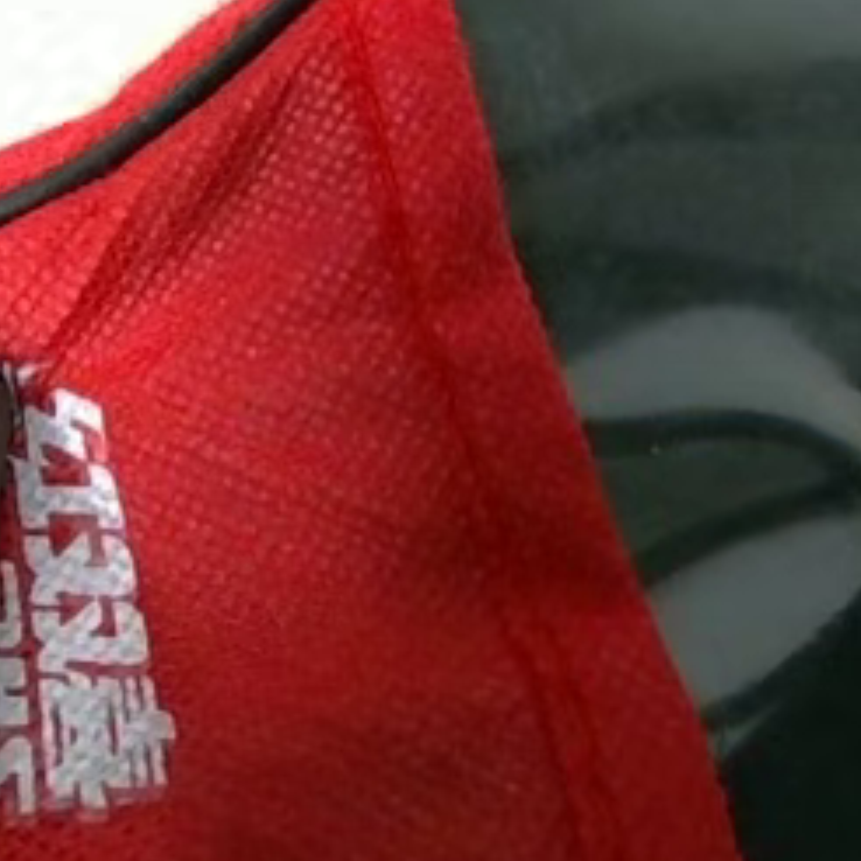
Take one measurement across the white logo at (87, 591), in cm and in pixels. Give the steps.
Physical size ≈ 2.7 cm
Opposite edges: (59, 816), (108, 424)
Apparent size = sqrt((108 - 59)^2 + (816 - 424)^2) = 395 px
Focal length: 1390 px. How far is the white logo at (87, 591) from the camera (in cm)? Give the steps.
Depth = focal length * physical size / apparent size = 1390 * 2.7 / 395 = 9.5 cm
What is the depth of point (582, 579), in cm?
9.5
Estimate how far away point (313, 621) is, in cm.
9.5
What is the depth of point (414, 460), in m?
0.10
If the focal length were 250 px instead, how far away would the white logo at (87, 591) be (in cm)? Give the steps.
Depth = focal length * physical size / apparent size = 250 * 2.7 / 395 = 1.7 cm
